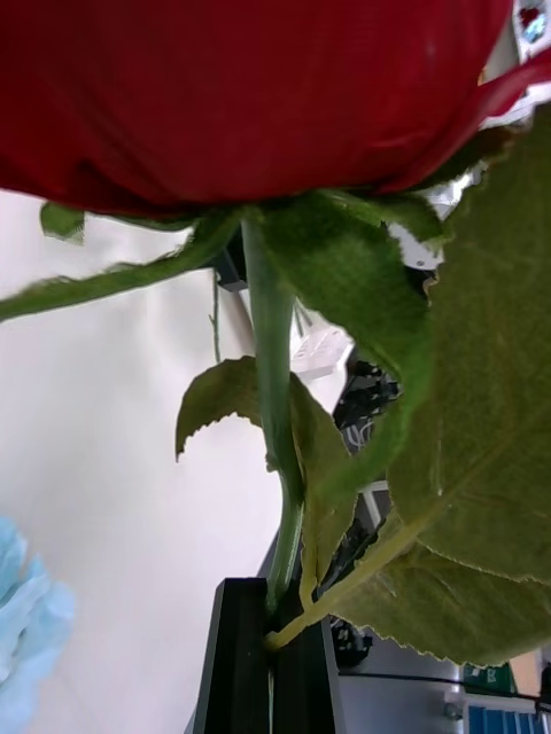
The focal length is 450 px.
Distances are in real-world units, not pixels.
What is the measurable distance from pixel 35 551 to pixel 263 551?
345mm

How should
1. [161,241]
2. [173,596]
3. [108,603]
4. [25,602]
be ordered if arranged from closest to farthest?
[25,602]
[108,603]
[173,596]
[161,241]

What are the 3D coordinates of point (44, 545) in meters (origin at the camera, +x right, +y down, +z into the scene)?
(-0.179, 0.140, 0.350)

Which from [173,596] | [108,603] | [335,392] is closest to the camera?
[108,603]

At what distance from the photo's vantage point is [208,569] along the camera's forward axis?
0.51 metres

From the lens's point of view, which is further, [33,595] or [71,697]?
[71,697]

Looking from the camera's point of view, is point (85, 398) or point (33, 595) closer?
point (33, 595)

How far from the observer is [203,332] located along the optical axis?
613 mm

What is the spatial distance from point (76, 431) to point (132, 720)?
255mm

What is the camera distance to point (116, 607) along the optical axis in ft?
1.30

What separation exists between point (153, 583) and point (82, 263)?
0.33m

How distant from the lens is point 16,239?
0.39 m

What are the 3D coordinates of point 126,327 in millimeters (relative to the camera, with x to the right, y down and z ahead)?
(-157, -43, 483)

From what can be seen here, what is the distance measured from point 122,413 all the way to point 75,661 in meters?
0.21

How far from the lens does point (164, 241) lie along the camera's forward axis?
57.7cm

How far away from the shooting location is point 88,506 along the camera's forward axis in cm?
39.3

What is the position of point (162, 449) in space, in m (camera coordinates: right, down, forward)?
(-0.120, 0.089, 0.491)

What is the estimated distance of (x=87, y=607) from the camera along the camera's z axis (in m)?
0.37

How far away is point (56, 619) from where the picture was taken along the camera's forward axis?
26.6 centimetres

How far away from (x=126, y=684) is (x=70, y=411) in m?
0.24

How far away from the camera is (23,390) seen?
1.194 feet

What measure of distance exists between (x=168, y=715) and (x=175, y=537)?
6.23 inches

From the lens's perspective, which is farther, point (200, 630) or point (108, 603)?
point (200, 630)
